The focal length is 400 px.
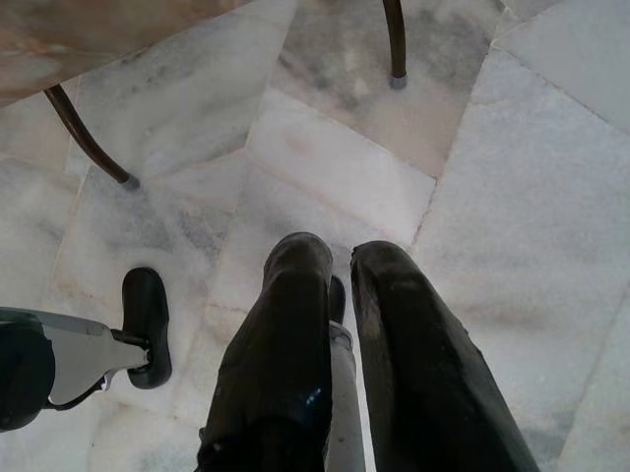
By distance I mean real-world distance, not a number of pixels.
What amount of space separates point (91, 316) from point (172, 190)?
256mm

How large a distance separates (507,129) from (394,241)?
252 mm

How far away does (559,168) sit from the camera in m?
0.62

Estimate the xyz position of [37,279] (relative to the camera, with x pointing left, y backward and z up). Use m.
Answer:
(0.471, -0.683, -0.082)

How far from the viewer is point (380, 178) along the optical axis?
63.3 cm

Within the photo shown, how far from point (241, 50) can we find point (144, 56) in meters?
0.17

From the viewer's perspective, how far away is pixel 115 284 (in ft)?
2.20

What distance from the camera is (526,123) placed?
0.62 m

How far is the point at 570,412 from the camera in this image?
23.94 inches

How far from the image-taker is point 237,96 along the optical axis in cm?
65.1

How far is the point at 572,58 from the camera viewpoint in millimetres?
621

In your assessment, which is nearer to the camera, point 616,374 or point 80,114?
point 616,374

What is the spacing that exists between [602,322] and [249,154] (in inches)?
24.15

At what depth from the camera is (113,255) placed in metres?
0.67

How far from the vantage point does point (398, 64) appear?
57.6 centimetres

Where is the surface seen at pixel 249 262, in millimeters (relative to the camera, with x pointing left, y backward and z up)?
(102, -648, -49)

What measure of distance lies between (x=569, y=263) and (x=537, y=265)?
4.9 cm

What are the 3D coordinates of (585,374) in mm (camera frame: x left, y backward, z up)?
(-421, -608, -219)

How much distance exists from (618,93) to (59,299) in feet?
3.19
